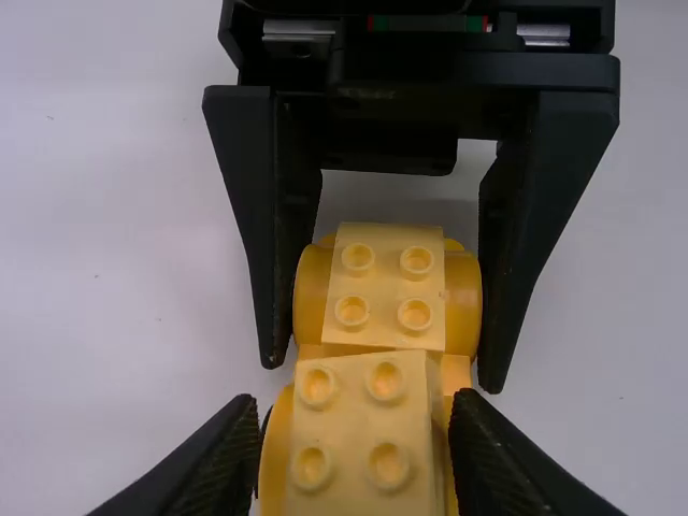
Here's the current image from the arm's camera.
The depth at the paler yellow block at pixel [367, 434] is 0.089 metres.
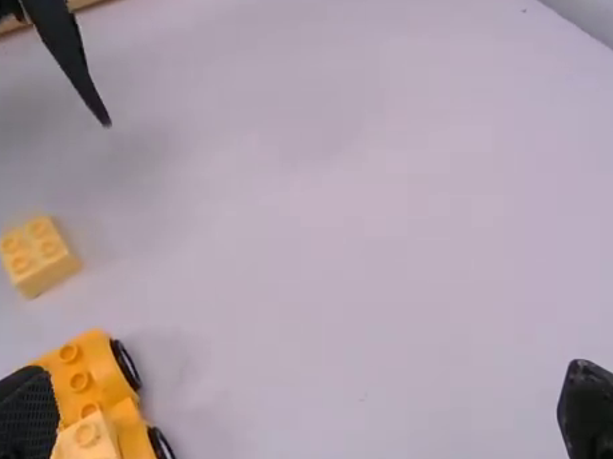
The depth at the paler yellow block at pixel [38, 258] is 0.283 metres.
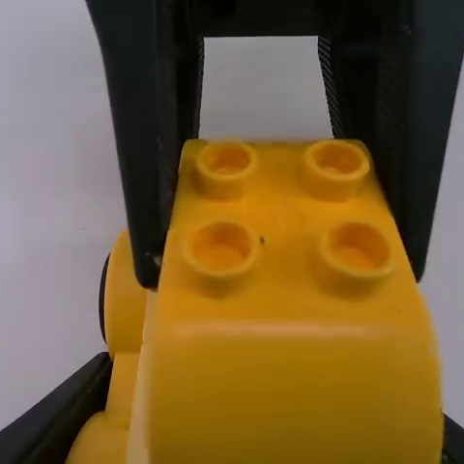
The depth at the yellow block at pixel [295, 350] is 0.040 metres.
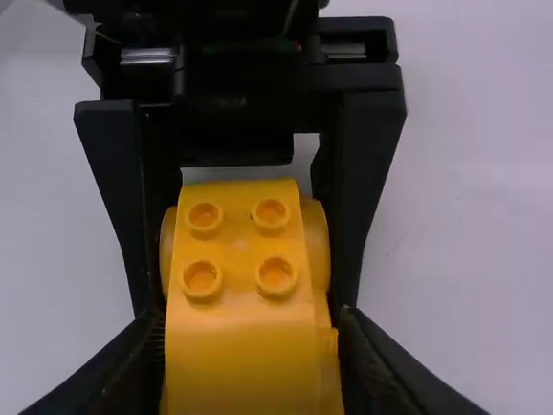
The depth at the yellow block at pixel [250, 342] is 0.080 metres.
